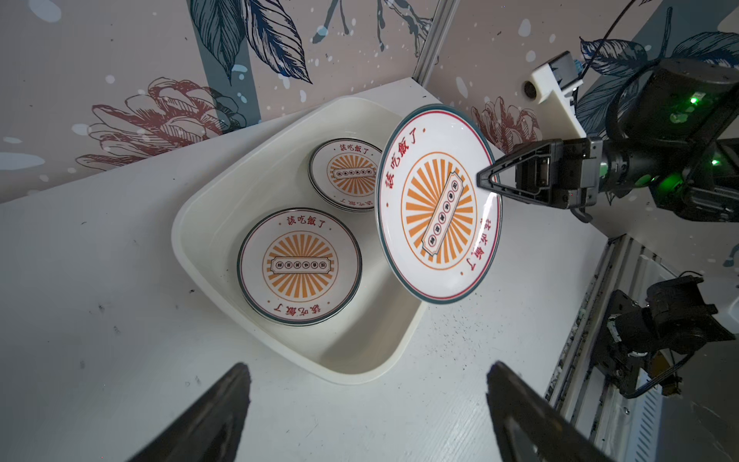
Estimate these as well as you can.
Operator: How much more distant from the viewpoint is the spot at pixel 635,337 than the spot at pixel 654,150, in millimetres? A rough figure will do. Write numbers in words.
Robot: one hundred seventy-one millimetres
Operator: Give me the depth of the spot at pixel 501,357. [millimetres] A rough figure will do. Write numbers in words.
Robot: four hundred nineteen millimetres
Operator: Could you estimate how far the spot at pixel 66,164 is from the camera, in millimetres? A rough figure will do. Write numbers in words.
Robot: three hundred ninety-six millimetres
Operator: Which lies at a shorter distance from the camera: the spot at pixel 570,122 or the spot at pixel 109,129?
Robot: the spot at pixel 570,122
